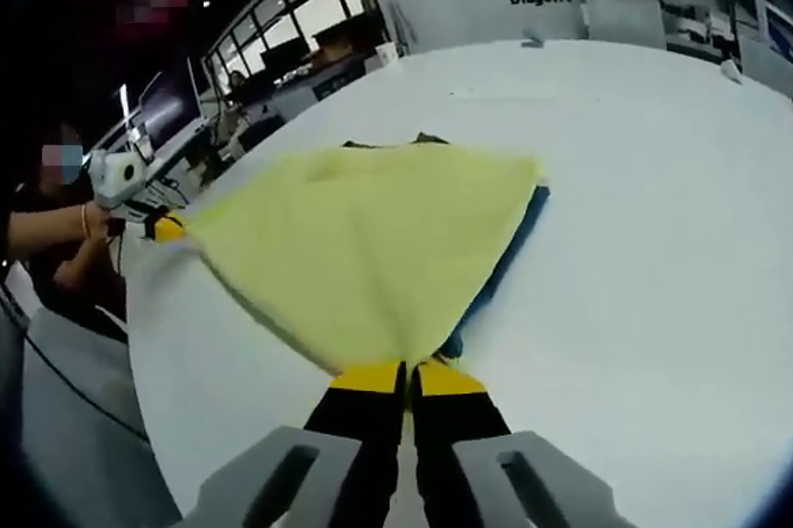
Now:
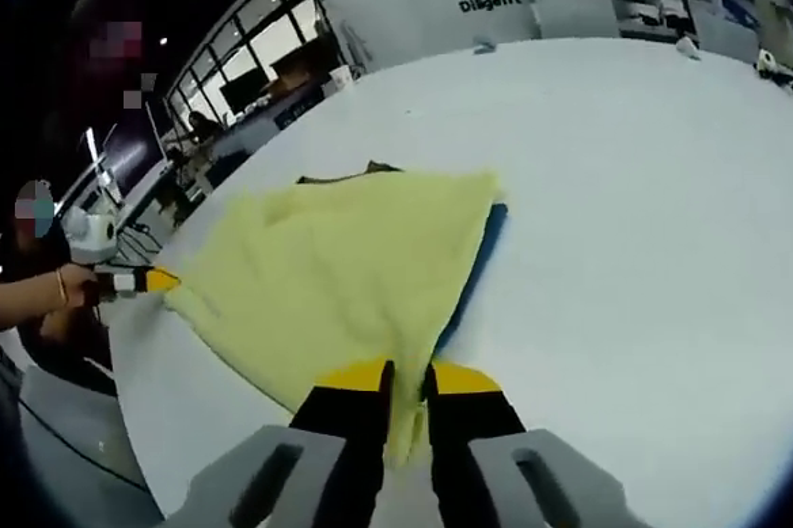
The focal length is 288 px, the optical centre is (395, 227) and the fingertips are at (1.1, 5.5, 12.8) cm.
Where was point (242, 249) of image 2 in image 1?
[278, 207]
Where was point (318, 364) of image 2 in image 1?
[343, 324]
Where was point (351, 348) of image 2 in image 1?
[377, 312]
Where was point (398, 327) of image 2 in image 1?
[429, 293]
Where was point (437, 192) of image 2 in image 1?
[483, 169]
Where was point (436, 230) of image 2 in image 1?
[480, 204]
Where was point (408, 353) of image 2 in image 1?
[437, 318]
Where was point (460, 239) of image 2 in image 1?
[503, 214]
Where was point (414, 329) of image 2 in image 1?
[446, 295]
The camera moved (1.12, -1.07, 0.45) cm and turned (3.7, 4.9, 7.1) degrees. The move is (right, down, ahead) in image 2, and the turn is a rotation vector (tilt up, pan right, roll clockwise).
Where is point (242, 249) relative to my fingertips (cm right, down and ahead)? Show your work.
Same point in image 1: (278, 207)
Lens distortion: too large to triangulate
Depth ≈ 29.6 cm
Right of the camera ≈ -17.5 cm
Down from the camera ≈ 2.4 cm
Offset = (right, down, depth) − fingertips = (-17.5, 2.4, 29.6) − (1.1, 5.5, 12.8) = (-18.6, -3.1, 16.8) cm
If I closed now, would that point be between the fingertips? no
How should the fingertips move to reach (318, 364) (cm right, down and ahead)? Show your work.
Same point in image 1: (343, 324)
Lens distortion: too large to triangulate
Depth ≈ 15.4 cm
Right of the camera ≈ -4.6 cm
Down from the camera ≈ 8.2 cm
Offset = (right, down, depth) − fingertips = (-4.6, 8.2, 15.4) − (1.1, 5.5, 12.8) = (-5.7, 2.7, 2.6) cm
If I closed now, would that point be between the fingertips? no
